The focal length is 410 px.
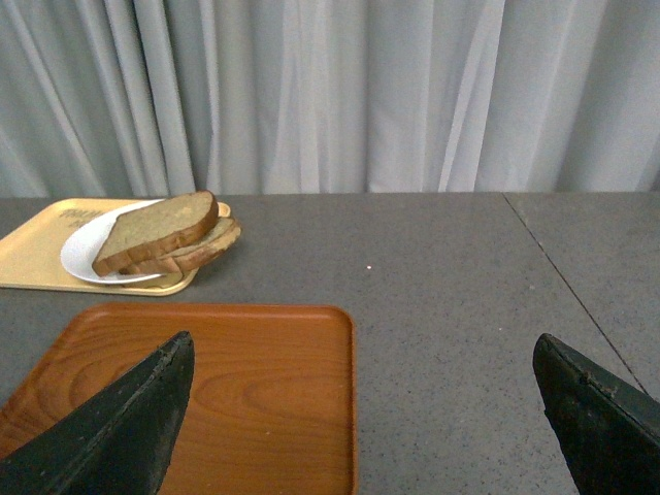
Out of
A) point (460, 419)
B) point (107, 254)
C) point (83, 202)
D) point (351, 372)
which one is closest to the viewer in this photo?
point (460, 419)

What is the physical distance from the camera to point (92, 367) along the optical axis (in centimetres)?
39.9

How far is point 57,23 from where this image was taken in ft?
1.92

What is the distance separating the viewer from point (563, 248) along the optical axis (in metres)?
0.56

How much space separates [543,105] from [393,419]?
1.676 feet

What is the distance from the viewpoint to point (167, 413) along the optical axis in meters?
0.09

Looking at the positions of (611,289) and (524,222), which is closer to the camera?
(611,289)

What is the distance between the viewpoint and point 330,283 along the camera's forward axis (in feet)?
1.66

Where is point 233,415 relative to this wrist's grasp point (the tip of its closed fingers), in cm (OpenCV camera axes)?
(-9.1, 11.7, 25.1)

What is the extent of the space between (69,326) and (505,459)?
442 mm

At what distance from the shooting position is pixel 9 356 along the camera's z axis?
41.4 cm

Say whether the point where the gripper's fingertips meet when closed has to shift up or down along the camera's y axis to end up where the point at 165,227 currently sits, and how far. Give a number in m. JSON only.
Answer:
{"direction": "up", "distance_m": 0.052}

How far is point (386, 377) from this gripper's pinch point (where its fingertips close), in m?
0.30

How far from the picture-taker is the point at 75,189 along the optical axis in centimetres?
72.7

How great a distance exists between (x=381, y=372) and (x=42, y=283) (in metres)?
0.43

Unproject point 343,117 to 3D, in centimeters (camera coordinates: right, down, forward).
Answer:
(2.2, -21.6, 65.3)

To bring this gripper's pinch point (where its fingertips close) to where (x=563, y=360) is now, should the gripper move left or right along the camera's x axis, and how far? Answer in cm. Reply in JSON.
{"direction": "right", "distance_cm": 4.2}

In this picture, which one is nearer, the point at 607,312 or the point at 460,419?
the point at 460,419

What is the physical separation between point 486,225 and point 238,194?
417 mm

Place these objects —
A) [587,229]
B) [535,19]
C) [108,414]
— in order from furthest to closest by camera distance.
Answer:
[587,229]
[535,19]
[108,414]

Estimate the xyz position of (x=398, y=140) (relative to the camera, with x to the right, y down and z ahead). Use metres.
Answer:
(0.107, -0.175, 0.643)

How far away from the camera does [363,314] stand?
457 mm

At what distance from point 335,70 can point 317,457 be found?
20.53 inches

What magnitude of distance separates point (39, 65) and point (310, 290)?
0.52 metres

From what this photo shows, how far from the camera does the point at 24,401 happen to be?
0.37m

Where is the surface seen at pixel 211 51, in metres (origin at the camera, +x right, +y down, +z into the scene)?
(-0.168, -0.286, 0.579)

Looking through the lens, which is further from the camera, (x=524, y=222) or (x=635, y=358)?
(x=524, y=222)
